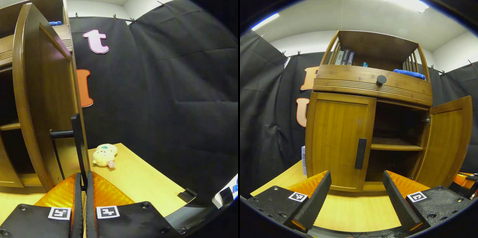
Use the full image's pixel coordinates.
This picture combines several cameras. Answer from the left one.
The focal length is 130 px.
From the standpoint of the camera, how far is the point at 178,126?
2.841 ft

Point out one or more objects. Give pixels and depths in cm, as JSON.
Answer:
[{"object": "plush toy", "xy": [104, 155], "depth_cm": 73.5}]

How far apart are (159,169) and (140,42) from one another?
134.3 cm

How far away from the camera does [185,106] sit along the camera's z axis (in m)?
0.80

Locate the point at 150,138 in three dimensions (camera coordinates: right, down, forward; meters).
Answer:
(0.310, 0.202, 1.134)

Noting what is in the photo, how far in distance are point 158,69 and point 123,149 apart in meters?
0.80

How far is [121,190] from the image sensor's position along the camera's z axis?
0.50 meters

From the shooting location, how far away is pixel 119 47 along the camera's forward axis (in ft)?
3.13

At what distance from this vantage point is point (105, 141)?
1.08m

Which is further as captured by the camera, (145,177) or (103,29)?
(103,29)

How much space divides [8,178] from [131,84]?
1114mm

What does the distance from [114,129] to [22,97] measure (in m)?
1.00

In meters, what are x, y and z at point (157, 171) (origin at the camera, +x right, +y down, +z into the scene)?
(0.239, 0.320, 0.616)

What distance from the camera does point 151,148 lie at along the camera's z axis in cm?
113.8

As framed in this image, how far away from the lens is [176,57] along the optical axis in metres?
0.75

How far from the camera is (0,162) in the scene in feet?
0.87

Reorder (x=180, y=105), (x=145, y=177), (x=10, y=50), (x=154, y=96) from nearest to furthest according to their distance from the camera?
(x=10, y=50)
(x=145, y=177)
(x=180, y=105)
(x=154, y=96)
